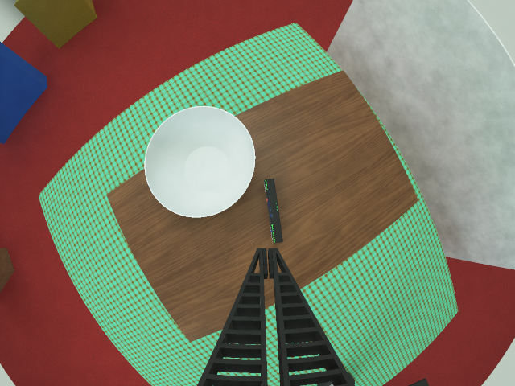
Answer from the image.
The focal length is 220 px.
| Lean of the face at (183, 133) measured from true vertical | 34 deg |
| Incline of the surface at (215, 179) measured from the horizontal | 0 deg |
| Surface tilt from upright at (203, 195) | 54 deg |
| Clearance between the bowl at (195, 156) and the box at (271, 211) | 3.0 cm |
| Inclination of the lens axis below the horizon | 85 deg |
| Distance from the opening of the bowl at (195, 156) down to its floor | 7.3 cm |
